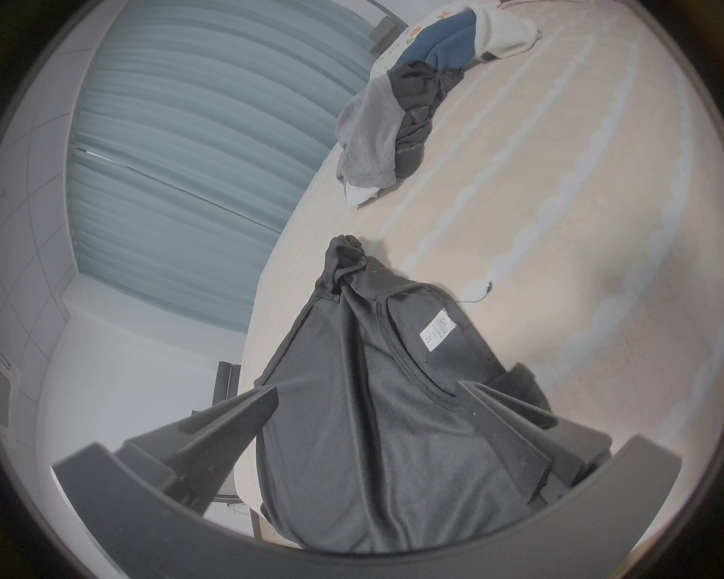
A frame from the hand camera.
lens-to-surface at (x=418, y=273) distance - 7.4 in.
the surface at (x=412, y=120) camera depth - 9.9 in.
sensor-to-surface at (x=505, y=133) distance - 5.5 in.
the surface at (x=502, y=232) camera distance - 5.1 in.
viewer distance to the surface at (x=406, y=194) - 9.6 in.
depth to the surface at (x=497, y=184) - 5.5 in.
